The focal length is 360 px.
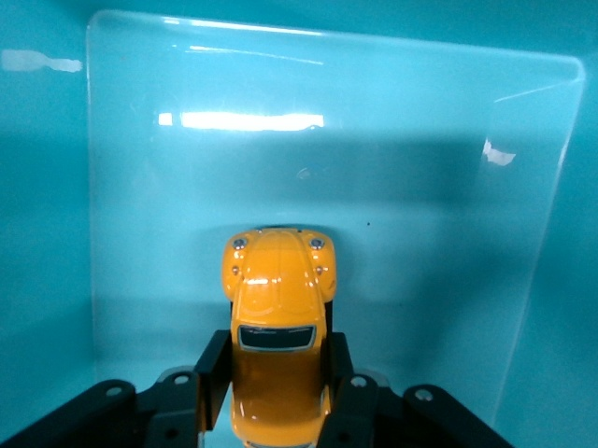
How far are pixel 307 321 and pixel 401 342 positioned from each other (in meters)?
0.08

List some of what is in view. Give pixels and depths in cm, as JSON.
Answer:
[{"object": "bin floor", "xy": [374, 167], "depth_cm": 17.2}, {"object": "car", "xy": [276, 286], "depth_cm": 13.7}]

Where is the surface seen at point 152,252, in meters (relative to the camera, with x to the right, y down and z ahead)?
(-0.076, 0.013, 0.184)

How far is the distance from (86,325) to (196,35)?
0.15 m

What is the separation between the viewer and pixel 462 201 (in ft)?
0.57

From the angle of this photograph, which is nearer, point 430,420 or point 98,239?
point 430,420

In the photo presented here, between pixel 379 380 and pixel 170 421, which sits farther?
pixel 379 380

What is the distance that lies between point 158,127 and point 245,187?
0.05m

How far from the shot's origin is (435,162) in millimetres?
171

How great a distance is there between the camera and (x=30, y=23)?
0.13 m

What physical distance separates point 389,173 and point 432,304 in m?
0.07

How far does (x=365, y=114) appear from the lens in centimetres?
16.7

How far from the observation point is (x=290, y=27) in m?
0.16

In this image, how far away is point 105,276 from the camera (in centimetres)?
18.7

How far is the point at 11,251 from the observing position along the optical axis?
13.4 cm

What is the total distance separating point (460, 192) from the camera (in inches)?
6.83

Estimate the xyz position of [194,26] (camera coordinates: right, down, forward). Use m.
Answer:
(-0.048, -0.090, 0.160)

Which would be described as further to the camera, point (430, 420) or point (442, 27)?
point (442, 27)
